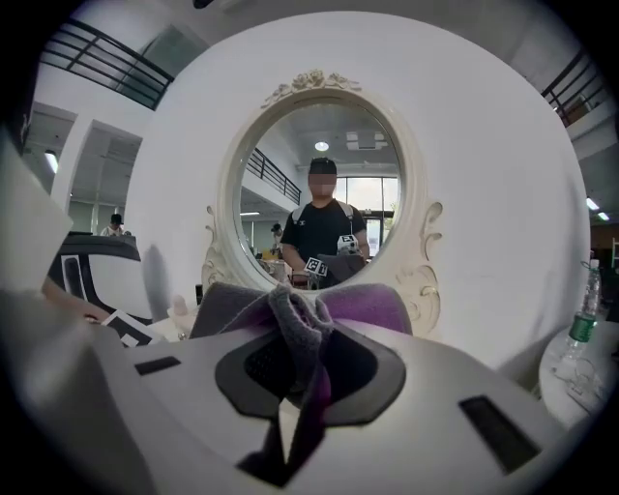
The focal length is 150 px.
**the camera and the cloth @ <290, 314> less than 1 inch apart?**
No

**Could you estimate how far point <431, 186> is from the camera? Answer in inches.**
9.3 inches

**Estimate the camera's range to point <424, 334>. Answer in inches.**
9.4 inches

**What's the as-the-crow-flies distance from the cloth @ <290, 314> to point <426, 276>? Answer in inches.**
11.6 inches

**What is the distance between the camera and point <324, 341>? Answer in inches.**
3.2 inches

**Can you tell how far point <392, 265> is from the camera? Answer in inches.**
10.4 inches

